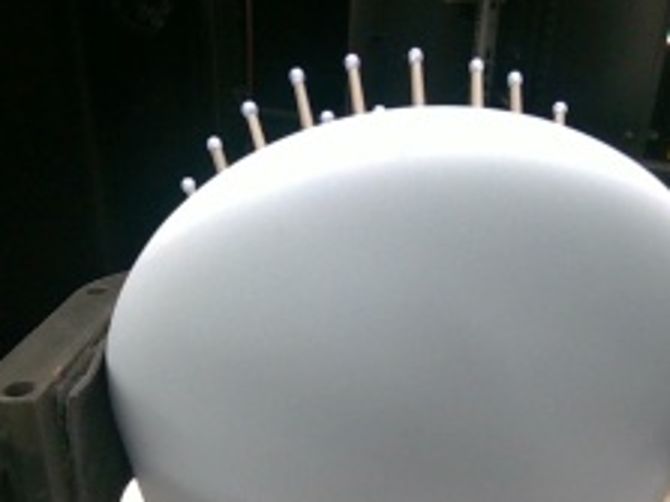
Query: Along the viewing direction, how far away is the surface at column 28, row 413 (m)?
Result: 0.07 metres.
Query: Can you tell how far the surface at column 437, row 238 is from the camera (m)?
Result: 0.07 metres.
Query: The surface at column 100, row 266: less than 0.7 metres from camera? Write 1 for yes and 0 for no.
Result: 0
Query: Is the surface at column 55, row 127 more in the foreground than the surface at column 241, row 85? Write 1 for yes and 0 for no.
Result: 1
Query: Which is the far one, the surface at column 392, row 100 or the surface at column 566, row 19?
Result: The surface at column 566, row 19.
